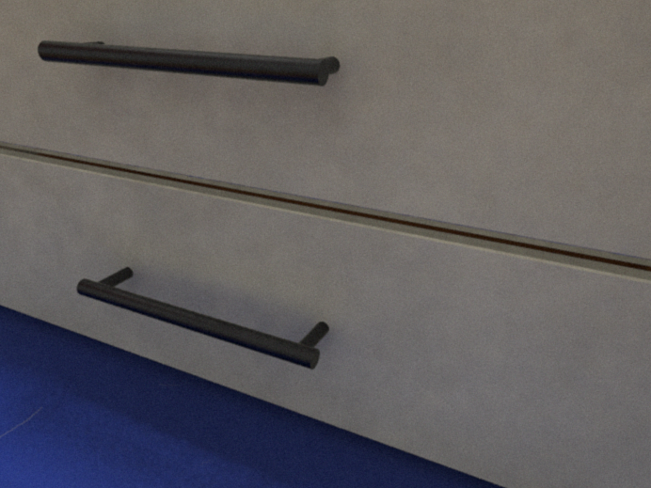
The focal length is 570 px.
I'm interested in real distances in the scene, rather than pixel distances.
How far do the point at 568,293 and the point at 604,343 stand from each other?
2.7 centimetres

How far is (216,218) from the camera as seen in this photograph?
329mm

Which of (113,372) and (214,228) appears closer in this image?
(214,228)

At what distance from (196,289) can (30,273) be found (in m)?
0.162

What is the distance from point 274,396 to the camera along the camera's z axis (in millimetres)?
358

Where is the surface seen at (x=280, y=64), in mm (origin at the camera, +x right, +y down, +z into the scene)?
(-19, -76, 239)

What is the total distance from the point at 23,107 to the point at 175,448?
241mm

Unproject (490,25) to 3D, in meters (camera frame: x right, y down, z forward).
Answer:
(0.066, -0.088, 0.232)

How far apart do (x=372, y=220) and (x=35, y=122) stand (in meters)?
0.237

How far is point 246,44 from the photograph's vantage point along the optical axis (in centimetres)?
28.2

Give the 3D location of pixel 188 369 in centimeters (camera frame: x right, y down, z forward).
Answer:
(-9.4, 8.6, 38.6)

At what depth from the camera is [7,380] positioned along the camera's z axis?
1.261 ft

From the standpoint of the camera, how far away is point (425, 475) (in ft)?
1.055

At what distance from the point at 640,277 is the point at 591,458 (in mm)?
97

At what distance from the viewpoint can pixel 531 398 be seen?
28.1 centimetres

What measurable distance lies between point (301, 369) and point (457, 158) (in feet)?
0.523

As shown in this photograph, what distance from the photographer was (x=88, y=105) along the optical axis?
34.2 cm

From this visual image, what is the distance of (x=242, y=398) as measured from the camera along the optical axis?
37.7cm

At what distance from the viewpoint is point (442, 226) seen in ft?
0.927
